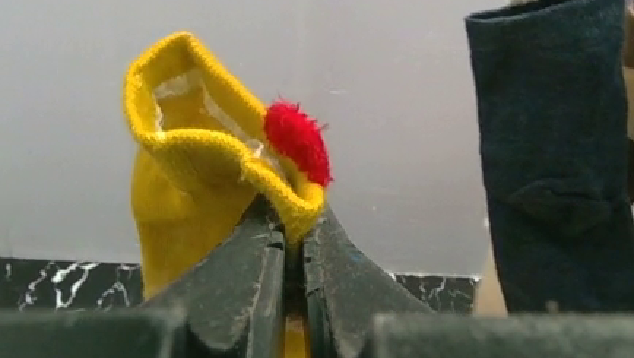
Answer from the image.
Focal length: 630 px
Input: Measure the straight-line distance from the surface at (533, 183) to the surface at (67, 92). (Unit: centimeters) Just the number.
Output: 49.9
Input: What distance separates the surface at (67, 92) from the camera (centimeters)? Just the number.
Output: 64.6
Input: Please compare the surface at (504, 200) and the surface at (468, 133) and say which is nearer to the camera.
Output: surface at (504, 200)
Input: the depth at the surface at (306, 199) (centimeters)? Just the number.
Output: 12.1
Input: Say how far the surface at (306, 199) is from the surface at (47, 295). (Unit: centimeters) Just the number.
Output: 66.9
